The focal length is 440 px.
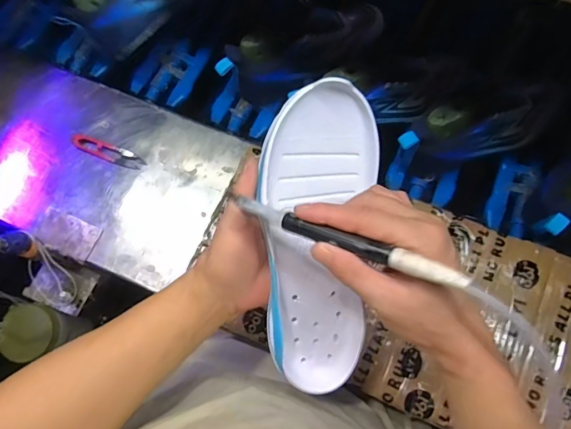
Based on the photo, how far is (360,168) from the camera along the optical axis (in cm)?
37.4

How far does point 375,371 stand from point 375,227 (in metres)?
0.276

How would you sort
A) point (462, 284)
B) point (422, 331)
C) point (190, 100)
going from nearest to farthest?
point (462, 284) → point (422, 331) → point (190, 100)

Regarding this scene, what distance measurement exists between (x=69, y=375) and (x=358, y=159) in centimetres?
29.4

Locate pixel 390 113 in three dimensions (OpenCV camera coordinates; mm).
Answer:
(145, -139, 604)

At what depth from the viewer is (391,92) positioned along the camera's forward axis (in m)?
0.572

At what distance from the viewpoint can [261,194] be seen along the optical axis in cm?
35.6

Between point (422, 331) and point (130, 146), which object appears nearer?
point (422, 331)

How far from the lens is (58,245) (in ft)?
1.852

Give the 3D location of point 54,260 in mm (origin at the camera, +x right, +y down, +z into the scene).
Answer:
(-302, 61, 572)

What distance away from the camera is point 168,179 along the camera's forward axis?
590mm

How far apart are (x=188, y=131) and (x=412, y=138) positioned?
30.1 centimetres

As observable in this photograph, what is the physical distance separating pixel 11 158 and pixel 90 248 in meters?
0.562

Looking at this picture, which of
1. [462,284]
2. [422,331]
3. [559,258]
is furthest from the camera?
[559,258]

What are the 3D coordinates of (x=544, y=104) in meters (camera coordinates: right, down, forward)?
(0.355, -0.150, 0.600)

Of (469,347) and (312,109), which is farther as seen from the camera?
(312,109)

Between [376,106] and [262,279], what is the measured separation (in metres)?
0.315

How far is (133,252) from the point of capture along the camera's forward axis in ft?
1.836

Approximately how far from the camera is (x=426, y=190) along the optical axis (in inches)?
23.69

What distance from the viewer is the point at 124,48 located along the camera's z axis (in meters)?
0.603

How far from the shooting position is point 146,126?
618mm

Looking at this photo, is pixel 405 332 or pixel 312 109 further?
pixel 312 109

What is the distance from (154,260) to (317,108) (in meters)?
0.318
